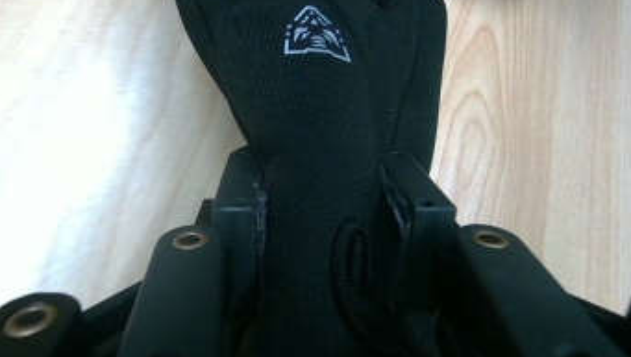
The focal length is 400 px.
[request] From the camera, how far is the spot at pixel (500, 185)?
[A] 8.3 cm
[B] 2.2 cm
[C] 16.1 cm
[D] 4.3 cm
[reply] C
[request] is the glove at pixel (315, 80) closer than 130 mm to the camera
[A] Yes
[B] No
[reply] A
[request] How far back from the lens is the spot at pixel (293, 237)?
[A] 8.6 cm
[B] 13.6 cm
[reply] A
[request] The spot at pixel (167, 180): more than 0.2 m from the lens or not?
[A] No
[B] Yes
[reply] A
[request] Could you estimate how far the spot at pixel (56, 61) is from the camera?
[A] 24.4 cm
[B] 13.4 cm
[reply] B
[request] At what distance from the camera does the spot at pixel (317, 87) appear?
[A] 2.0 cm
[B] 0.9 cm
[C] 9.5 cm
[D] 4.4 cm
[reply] C
